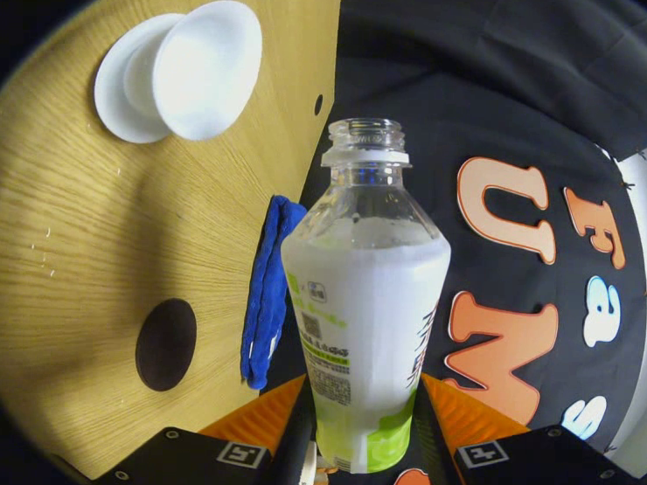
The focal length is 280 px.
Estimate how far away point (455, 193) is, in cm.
60.9
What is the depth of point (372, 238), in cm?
8.4
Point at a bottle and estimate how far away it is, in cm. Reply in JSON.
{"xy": [366, 299], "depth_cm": 8.2}
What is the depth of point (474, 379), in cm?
50.3
